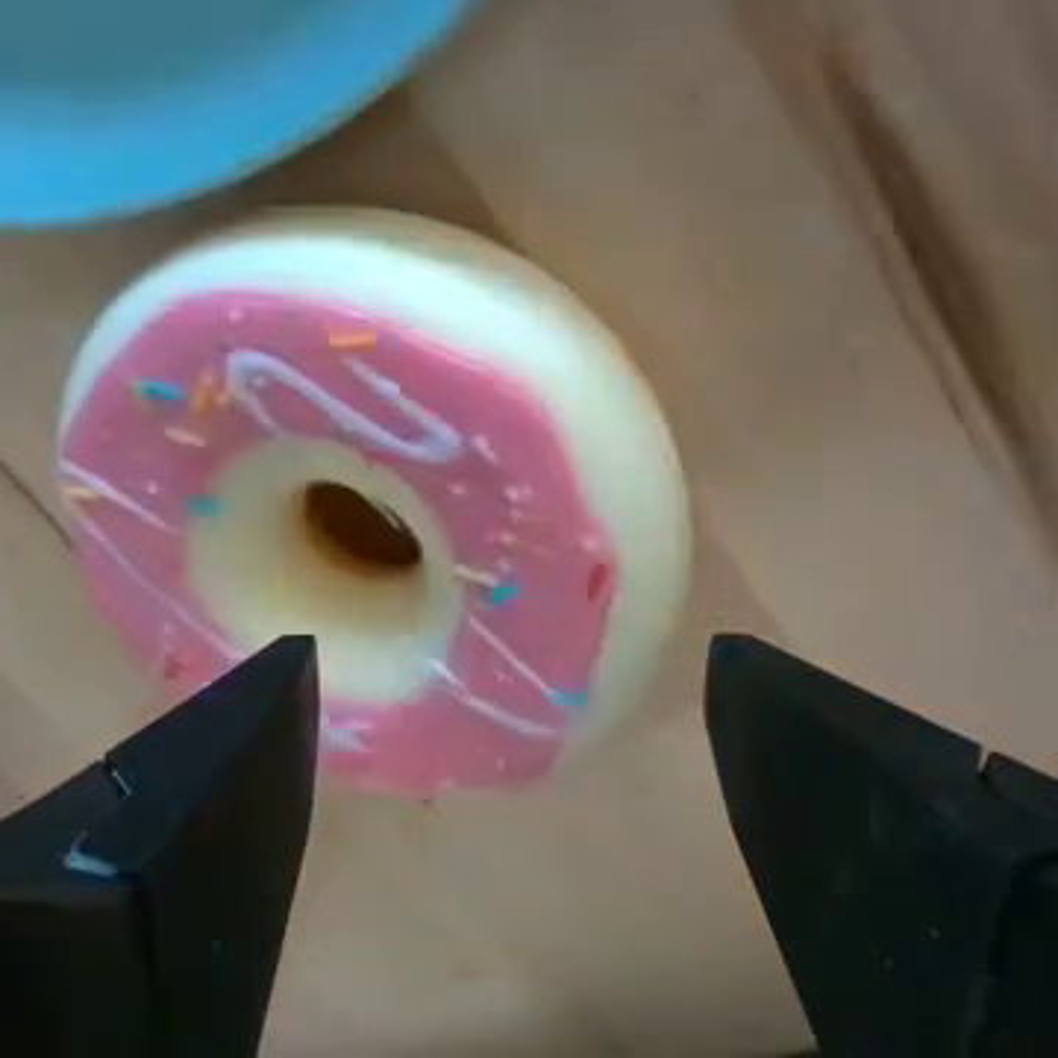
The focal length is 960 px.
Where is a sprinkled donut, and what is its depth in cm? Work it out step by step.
Location: (371, 471)
Edges: (90, 339), (661, 641)
Span in pixels = √((661 - 90)² + (641 - 339)²) = 646 px
Physical span ≈ 7.9 cm
Depth = focal length · physical span / span in pixels = 960 · 7.9 / 646 = 11.7 cm
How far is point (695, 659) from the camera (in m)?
0.14
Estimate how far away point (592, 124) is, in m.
0.10
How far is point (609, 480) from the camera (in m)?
0.10
